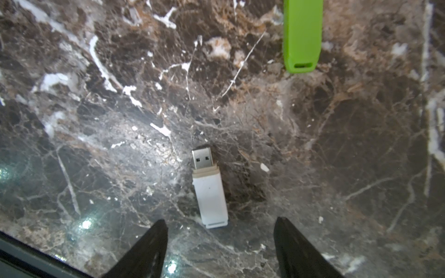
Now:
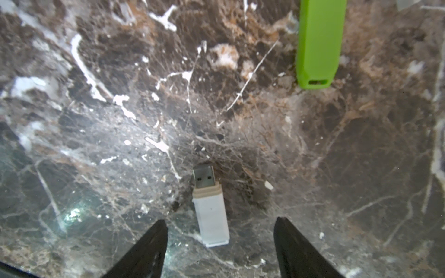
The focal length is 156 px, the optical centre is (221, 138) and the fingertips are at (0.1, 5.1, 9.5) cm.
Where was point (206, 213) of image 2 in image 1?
[205, 193]
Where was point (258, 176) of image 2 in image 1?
[254, 158]
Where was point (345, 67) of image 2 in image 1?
[330, 52]
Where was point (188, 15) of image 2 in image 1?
[186, 14]
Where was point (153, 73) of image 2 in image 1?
[157, 65]
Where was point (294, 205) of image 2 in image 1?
[291, 187]
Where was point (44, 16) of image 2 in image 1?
[69, 23]
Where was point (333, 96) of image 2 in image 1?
[320, 79]
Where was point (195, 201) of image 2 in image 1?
[195, 183]
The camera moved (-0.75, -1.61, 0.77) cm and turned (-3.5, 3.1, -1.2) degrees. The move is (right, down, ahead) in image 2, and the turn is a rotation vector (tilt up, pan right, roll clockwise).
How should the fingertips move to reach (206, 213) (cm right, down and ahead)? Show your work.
In image 1: (205, 193)
Lens distortion: small
With the camera's turn undone = (205, 193) rotated by (3.5, -3.1, 1.2) degrees = (196, 182)
Disparity in y = 182 - 213 = -31 px
Pixels from centre = 182 - 138 = 44 px
Depth = (focal length * move down - pixels from centre * move ahead) / disparity = (156 * (-1.61) - 44 * 0.77) / (-31) = (-251.16 - 33.88) / (-31) = -285.04 / (-31) = 9.2 cm
Right of the camera ≈ -0.9 cm
Down from the camera ≈ 4.2 cm
Offset = (right, down, depth) - fingertips = (-0.9, 4.2, 9.2) - (0.1, 5.1, 9.5) = (-1.0, -0.9, -0.3) cm
Would closing now pinch that exact spot? yes
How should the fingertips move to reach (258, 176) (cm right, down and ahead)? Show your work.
In image 1: (254, 158)
Lens distortion: small
With the camera's turn undone = (254, 158) rotated by (3.5, -3.1, 1.2) degrees = (245, 149)
Disparity in y = 149 - 176 = -27 px
Pixels from centre = 149 - 138 = 11 px
Depth = (focal length * move down - pixels from centre * move ahead) / disparity = (156 * (-1.61) - 11 * 0.77) / (-27) = (-251.16 - 8.47) / (-27) = -259.63 / (-27) = 9.6 cm
Right of the camera = (x - centre x) * depth / focal length = (258 - 221) * 9.6 / 156 = 2.3 cm
Down from the camera = (y - centre y) * depth / focal length = (176 - 138) * 9.6 / 156 = 2.3 cm
Offset = (right, down, depth) - fingertips = (2.3, 2.3, 9.6) - (0.1, 5.1, 9.5) = (2.2, -2.8, 0.1) cm
Would closing now pinch that exact spot? no
